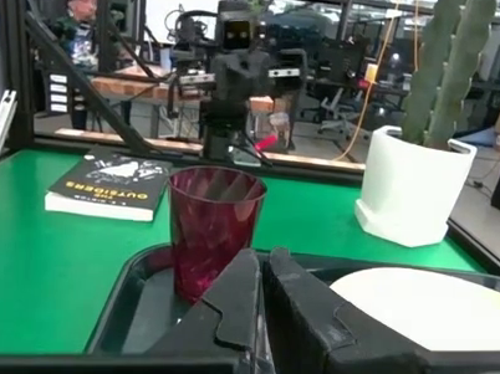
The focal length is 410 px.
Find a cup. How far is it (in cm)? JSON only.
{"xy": [220, 206], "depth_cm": 33.4}
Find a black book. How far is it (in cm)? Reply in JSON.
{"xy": [112, 185], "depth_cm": 59.6}
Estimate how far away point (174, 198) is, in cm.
35.0
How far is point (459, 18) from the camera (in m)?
0.470
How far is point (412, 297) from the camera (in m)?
0.398
